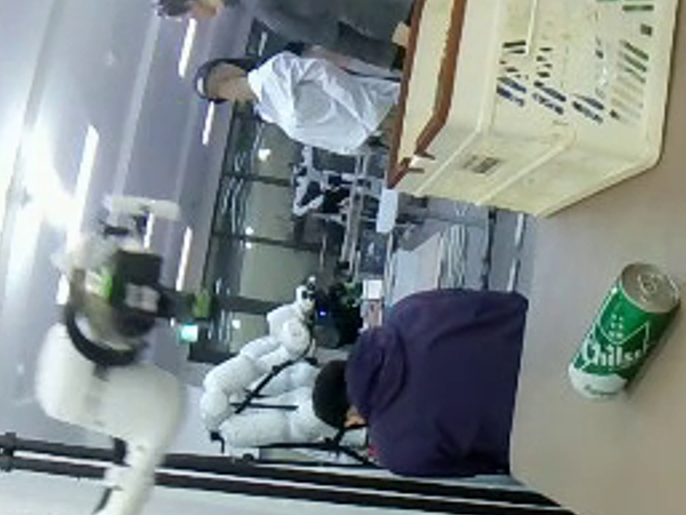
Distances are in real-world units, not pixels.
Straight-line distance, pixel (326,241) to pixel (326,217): 0.16 metres.
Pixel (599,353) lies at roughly 0.79 metres from the camera.
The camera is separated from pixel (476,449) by 1.93 metres.
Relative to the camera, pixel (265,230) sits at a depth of 5.18 metres.
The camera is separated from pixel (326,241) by 5.11 metres.
